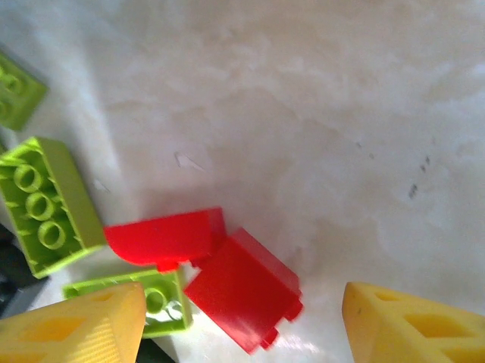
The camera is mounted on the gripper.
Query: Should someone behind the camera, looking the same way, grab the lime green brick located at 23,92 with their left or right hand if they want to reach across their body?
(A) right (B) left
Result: (A) right
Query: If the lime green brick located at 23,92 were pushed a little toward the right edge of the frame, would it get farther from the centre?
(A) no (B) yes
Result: (A) no
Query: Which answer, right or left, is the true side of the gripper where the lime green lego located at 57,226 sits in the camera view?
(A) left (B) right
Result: (A) left
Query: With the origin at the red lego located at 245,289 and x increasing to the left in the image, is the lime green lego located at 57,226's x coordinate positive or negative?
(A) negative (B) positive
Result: (B) positive
